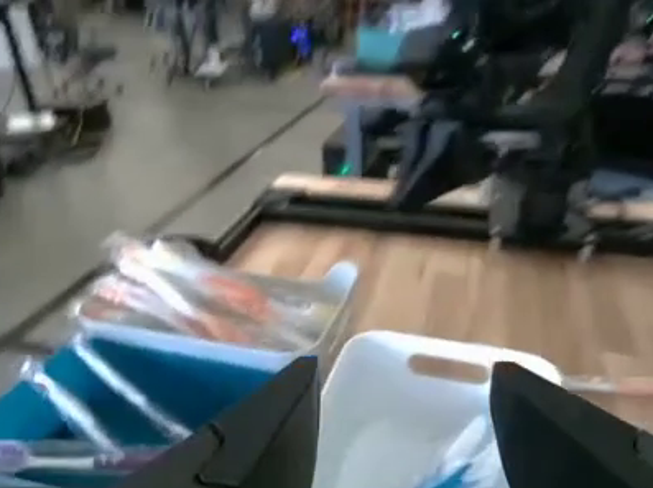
Do you need to move left to be aligned with the blue bin at pixel column 194, row 386?
Answer: Yes.
Given the gripper's current pointing direction, how far ahead of the fingertips is the toothbrush at pixel column 117, row 383?
Answer: 0.223 m.
How should I move, left or right, to get my gripper in line with the toothbrush at pixel column 117, row 383?
Answer: Left.
How much more forward travel do the fingers need to be level with the blue bin at pixel column 194, row 386?
Answer: 0.240 m.
